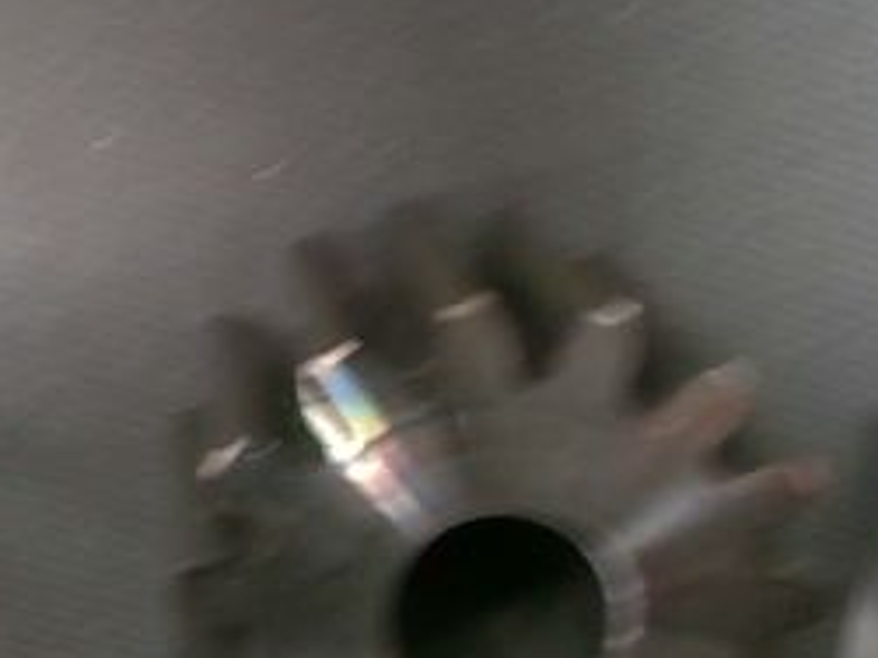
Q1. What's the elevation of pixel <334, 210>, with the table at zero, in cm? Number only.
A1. 0.0

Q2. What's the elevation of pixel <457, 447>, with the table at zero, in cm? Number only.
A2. 2.0

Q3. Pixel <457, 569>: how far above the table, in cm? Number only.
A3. 1.7

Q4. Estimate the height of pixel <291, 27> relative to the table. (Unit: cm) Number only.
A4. 0.0

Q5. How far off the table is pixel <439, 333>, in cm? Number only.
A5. 1.6

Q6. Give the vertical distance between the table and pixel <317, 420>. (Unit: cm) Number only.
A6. 1.8

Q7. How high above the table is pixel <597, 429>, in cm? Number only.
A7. 1.9

